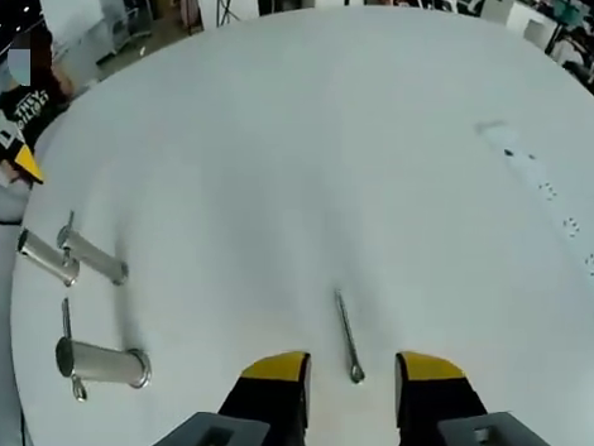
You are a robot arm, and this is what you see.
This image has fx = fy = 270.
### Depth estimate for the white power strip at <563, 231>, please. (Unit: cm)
The range from the camera to the white power strip at <563, 231> is 14.7 centimeters.

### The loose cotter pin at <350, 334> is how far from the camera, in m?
The depth of the loose cotter pin at <350, 334> is 0.135 meters.

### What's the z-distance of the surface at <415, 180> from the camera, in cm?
The range from the camera to the surface at <415, 180> is 18.4 centimeters.

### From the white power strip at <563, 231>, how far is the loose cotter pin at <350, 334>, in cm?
The white power strip at <563, 231> and the loose cotter pin at <350, 334> are 20.7 centimeters apart.

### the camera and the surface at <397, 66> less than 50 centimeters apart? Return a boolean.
true

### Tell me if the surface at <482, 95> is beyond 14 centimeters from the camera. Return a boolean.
true

